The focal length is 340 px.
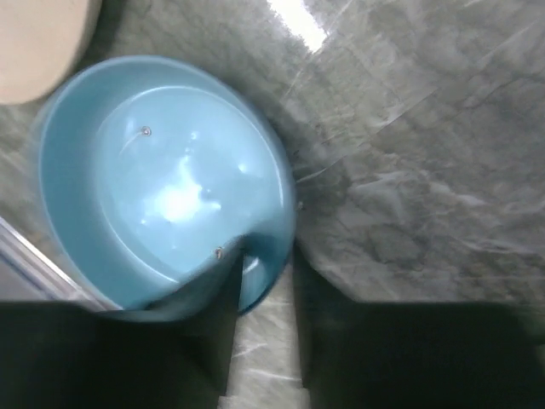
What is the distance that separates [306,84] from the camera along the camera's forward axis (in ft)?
0.39

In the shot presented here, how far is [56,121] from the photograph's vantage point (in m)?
0.14

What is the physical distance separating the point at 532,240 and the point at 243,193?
0.11 metres

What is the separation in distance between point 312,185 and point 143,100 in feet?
0.26

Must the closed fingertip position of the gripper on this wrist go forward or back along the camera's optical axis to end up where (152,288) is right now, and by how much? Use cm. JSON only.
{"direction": "forward", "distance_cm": 2.1}

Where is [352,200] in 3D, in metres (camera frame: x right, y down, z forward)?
(0.030, -0.001, 0.138)

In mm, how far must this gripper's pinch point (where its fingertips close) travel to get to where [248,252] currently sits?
9

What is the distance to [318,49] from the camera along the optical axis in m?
0.11

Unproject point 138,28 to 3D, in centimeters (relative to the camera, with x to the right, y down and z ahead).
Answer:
(-5.6, -7.0, 13.3)

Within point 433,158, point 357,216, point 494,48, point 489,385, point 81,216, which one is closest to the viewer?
point 489,385

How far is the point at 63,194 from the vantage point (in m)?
0.16

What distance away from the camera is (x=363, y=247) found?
14.9 cm

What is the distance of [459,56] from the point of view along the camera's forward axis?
0.10 m

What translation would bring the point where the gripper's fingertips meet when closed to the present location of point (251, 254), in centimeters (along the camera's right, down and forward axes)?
(-0.7, 0.5, 0.0)

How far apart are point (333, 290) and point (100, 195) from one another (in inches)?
5.24

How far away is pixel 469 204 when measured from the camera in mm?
119

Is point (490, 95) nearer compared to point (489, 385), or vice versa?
point (489, 385)

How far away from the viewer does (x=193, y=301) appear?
79 mm

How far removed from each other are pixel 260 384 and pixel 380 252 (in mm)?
186

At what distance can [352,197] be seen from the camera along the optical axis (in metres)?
0.14

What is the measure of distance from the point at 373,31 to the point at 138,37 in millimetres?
94

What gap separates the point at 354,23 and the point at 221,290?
88mm

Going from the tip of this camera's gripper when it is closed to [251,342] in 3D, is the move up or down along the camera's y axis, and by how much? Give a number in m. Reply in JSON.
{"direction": "down", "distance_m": 0.081}

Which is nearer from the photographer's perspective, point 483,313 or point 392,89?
point 483,313

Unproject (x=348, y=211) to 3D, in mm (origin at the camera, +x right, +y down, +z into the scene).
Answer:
(29, 4, 141)

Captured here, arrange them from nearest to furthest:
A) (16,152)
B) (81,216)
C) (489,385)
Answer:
(489,385), (81,216), (16,152)

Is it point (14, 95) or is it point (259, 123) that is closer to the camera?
point (259, 123)
